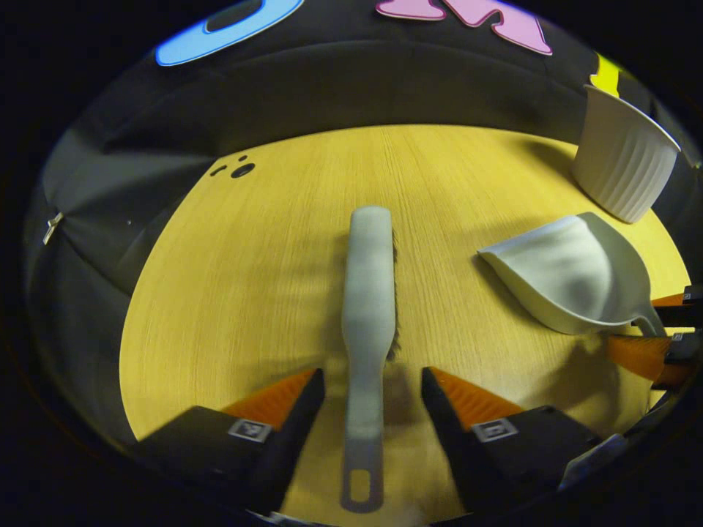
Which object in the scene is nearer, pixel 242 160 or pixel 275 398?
pixel 275 398

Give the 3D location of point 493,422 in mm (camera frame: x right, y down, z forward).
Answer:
(55, 72, 59)

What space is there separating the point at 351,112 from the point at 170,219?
45.4 cm

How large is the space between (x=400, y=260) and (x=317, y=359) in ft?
0.43

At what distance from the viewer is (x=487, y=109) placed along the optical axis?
347 mm

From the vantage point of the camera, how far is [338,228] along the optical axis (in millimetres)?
265

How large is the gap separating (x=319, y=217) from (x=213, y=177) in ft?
1.16

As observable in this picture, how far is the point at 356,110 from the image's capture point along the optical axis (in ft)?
1.32

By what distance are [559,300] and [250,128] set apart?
25.83 inches

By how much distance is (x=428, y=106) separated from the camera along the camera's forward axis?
1.228 feet

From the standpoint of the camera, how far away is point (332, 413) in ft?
0.49

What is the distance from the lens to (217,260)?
26.9 cm

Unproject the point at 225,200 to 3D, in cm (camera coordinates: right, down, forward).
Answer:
(-22.3, -12.6, 35.6)

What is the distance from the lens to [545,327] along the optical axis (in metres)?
0.15

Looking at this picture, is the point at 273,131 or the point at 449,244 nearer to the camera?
the point at 449,244

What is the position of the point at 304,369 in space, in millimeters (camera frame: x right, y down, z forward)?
(-41, 101, 176)

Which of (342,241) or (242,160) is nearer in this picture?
(342,241)

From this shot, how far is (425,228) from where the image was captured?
24.5 cm

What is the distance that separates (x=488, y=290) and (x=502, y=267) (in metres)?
0.03

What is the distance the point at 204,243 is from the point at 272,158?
24.9 centimetres

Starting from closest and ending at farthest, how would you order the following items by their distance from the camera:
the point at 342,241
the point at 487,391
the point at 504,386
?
the point at 487,391
the point at 504,386
the point at 342,241

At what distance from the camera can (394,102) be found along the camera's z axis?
1.226ft

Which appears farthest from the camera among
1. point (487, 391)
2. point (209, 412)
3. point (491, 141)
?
point (491, 141)
